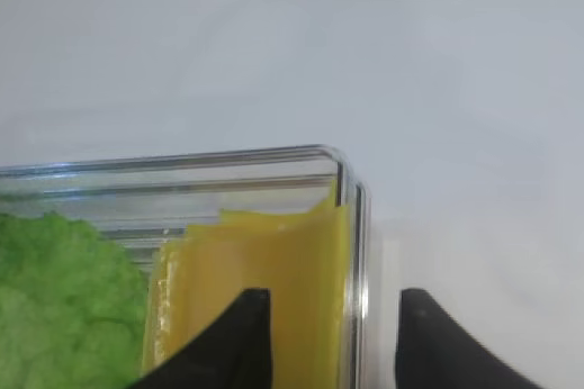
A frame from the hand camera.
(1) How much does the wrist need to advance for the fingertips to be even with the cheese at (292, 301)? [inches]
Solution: approximately 2.0 inches
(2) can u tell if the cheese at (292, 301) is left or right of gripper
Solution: left
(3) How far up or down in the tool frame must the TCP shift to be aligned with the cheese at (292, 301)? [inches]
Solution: down 0.9 inches
